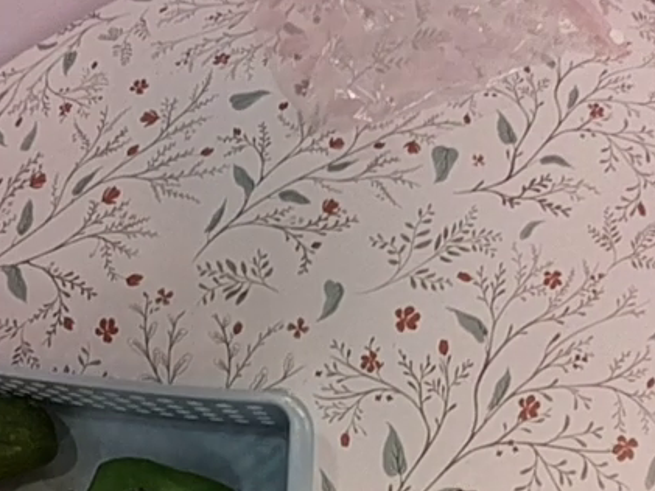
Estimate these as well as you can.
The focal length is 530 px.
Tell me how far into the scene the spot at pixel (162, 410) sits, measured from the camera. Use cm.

27.2 centimetres

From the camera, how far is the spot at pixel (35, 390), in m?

0.265 metres

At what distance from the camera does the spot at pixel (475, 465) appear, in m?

0.289 metres

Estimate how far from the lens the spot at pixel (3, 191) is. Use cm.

38.2 centimetres

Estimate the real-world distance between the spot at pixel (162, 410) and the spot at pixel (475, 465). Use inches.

7.2 inches

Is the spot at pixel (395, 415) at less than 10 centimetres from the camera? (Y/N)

N

